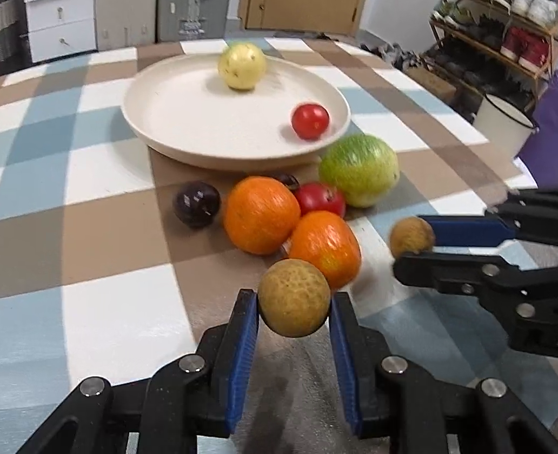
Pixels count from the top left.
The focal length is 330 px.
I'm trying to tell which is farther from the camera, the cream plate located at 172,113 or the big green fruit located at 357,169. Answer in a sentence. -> Of the cream plate located at 172,113 and the big green fruit located at 357,169, the camera is farther from the cream plate.
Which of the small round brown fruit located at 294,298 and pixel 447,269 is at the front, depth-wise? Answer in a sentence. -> Of the small round brown fruit located at 294,298 and pixel 447,269, the shallower in depth is the small round brown fruit located at 294,298.
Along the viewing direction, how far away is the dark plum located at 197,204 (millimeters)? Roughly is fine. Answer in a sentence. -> The distance between the lens and the dark plum located at 197,204 is 241 mm.
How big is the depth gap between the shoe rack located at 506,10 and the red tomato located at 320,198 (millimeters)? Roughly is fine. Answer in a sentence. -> Taking the red tomato located at 320,198 as the reference, the shoe rack located at 506,10 is farther away by 956 mm.
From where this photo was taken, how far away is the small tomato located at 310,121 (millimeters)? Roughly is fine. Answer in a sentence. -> The z-distance from the camera to the small tomato located at 310,121 is 331 mm.
